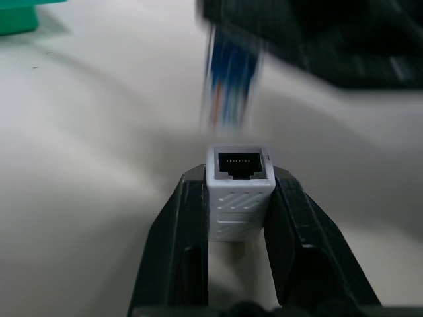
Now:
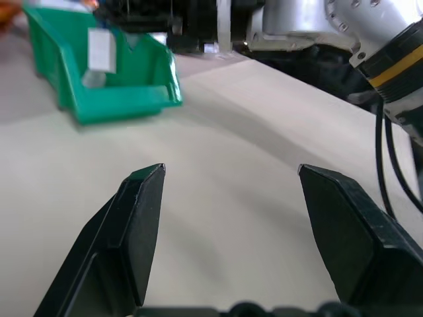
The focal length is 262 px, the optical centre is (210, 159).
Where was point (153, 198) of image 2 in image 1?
on the gripper
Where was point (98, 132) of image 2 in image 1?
out of view
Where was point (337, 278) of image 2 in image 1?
on the gripper
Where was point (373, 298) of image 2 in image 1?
on the gripper
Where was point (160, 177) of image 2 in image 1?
on the gripper
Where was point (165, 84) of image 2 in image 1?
out of view
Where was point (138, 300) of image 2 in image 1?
on the gripper
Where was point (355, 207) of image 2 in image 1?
on the gripper
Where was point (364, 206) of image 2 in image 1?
on the gripper
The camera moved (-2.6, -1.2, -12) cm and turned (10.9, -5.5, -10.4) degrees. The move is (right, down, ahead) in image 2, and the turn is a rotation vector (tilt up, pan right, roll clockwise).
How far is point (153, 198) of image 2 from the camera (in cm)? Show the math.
In image 1: it moves with the camera, so can't triangulate
Depth ~ 8.4 cm
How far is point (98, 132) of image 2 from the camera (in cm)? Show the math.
In image 1: out of view, so can't triangulate
Depth ~ 26.3 cm
